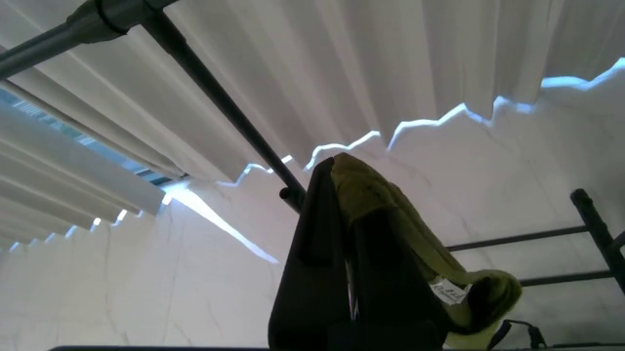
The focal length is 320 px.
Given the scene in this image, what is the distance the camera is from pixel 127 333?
1.489m

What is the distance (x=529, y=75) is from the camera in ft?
3.822

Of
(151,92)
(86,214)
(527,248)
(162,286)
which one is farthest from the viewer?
(86,214)

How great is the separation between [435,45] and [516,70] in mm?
354

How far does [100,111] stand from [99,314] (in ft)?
3.454

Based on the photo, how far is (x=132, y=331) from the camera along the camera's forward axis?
4.871 ft

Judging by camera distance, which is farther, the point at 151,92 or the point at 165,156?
the point at 165,156

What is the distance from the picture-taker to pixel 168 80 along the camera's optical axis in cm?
115.9

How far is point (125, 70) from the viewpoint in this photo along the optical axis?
110.5 centimetres

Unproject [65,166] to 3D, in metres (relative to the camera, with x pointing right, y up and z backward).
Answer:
(-1.115, 0.055, -1.418)

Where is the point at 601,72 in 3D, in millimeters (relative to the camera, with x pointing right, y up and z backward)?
(1098, 403, -1197)

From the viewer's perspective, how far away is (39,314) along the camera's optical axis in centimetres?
176.6

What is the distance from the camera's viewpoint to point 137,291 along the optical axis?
159.0 cm

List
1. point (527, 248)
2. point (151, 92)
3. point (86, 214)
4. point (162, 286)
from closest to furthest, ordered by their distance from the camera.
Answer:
1. point (527, 248)
2. point (151, 92)
3. point (162, 286)
4. point (86, 214)

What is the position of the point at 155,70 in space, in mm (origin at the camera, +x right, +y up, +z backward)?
(-557, 385, -1121)

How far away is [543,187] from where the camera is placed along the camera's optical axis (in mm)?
1125

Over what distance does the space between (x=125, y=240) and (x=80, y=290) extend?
1.150 feet

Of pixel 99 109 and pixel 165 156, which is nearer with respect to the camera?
pixel 99 109

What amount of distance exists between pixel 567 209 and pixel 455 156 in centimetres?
41.2

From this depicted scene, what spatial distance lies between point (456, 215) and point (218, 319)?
106.7cm

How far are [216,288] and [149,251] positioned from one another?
0.515 meters

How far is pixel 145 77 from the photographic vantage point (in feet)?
3.750

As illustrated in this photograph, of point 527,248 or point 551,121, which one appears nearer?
point 527,248
